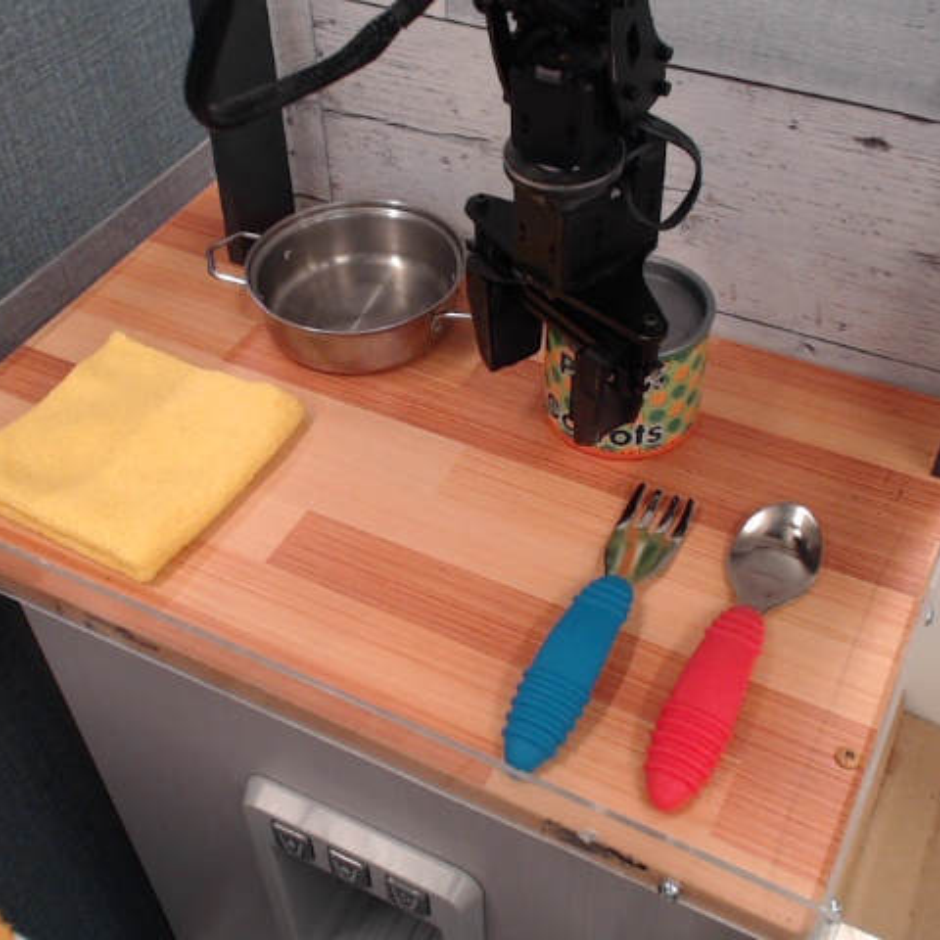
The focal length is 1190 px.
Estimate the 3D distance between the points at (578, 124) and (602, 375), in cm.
8.6
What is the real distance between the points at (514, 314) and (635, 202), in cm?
7.9
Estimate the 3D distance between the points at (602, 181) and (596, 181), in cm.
0.3
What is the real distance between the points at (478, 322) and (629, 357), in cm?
7.7
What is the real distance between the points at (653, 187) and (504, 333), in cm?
9.1
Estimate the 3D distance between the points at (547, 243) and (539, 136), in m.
0.04
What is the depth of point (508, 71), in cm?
37.7
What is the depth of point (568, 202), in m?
0.38
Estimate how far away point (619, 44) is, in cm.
34.1
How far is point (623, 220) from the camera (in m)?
0.41
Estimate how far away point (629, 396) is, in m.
0.44
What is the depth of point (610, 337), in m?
0.41
